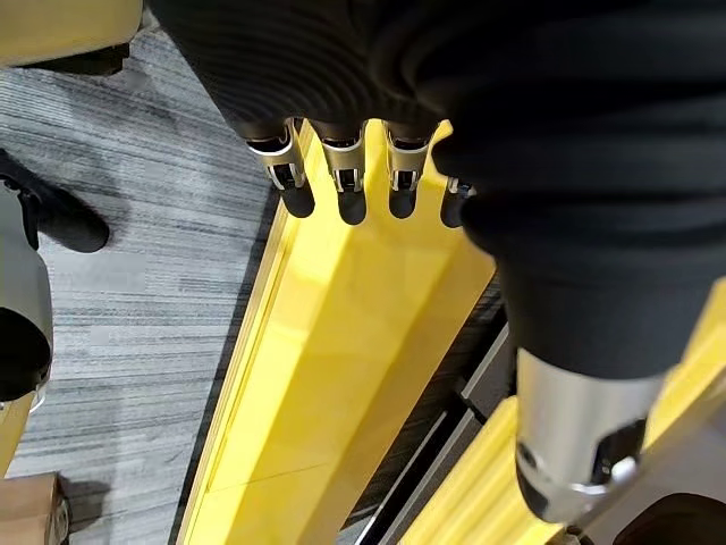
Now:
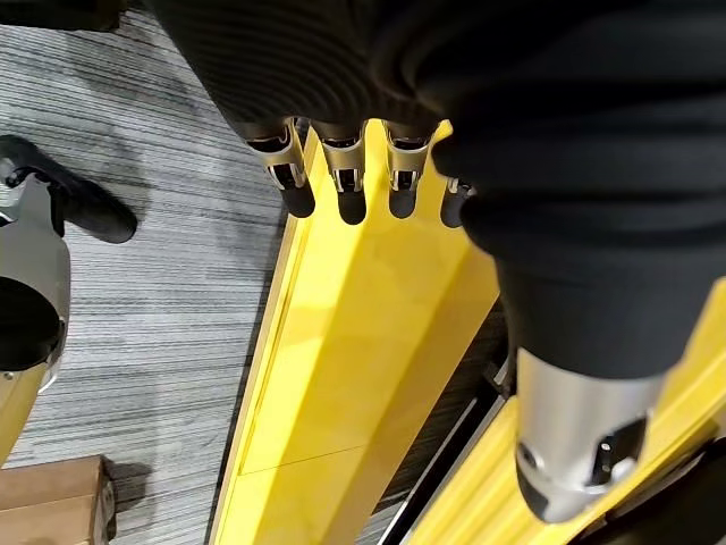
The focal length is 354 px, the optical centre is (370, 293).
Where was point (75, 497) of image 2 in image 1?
[28, 518]
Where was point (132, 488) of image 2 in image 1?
[87, 507]
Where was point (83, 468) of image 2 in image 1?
[36, 486]
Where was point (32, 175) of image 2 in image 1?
[1, 182]
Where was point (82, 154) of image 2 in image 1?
[55, 162]
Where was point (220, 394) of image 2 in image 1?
[187, 409]
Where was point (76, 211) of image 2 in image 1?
[46, 220]
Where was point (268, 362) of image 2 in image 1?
[243, 375]
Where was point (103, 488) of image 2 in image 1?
[57, 508]
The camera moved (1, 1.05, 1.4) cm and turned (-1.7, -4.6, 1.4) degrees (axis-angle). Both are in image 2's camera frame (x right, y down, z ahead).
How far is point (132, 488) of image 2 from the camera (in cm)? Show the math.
Match in image 1: (87, 507)
Lens distortion: small
With the camera's turn undone = (87, 507) rotated by (1.7, 4.6, -1.4) degrees = (140, 487)
Shift in x = 140 - 132 = 8 px, too small to triangulate
Estimated depth ≈ 86.5 cm
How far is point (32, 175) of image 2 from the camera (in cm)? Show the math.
Match in image 1: (1, 182)
Lens distortion: small
With the camera's turn undone = (1, 182) rotated by (1.7, 4.6, -1.4) degrees = (50, 187)
Shift in x = 50 - 32 = 18 px
Pixels from centre = 50 - 370 = -320 px
Depth = (focal length · move right - pixels from centre · move ahead) / shift = (354 · 1 - (-320) · 1.4) / 18 = (354 - (-448)) / 18 = 802 / 18 = 44.6 cm
